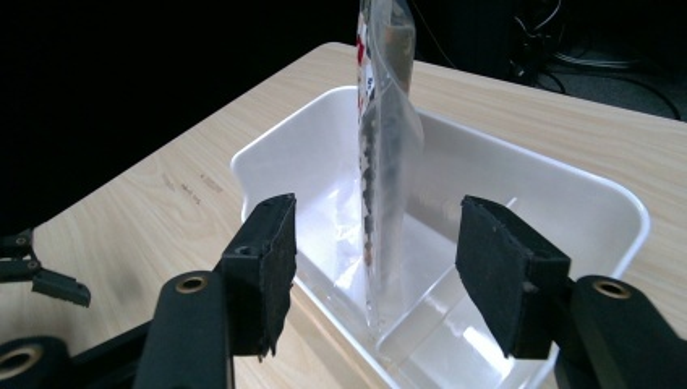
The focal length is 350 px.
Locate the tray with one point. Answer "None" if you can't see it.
(x=566, y=187)
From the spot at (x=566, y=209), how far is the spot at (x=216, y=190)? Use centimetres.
roughly 33.4 centimetres
